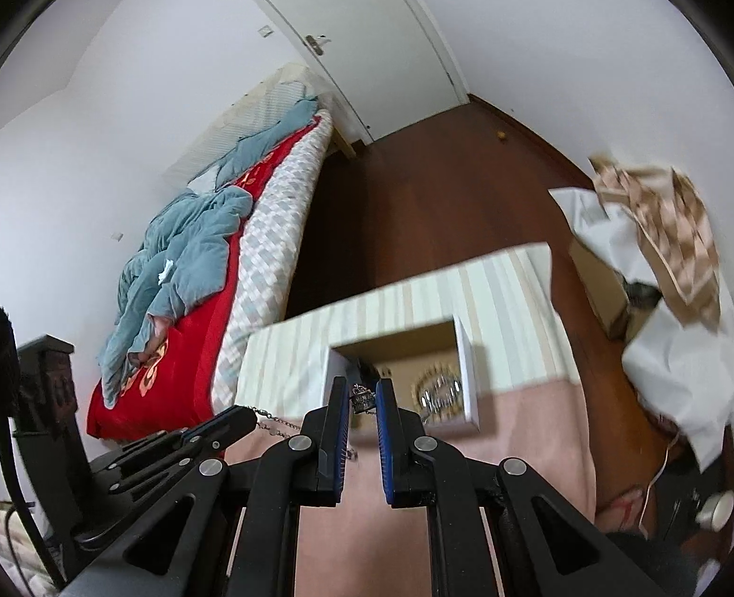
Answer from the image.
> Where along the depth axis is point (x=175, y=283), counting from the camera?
0.767 m
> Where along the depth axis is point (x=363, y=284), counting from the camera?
1.211 m
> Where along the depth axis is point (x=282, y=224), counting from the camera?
0.871 m
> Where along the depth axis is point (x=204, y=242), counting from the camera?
0.790 m
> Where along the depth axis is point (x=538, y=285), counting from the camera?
0.370 m
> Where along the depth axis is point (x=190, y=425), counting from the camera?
0.537 m
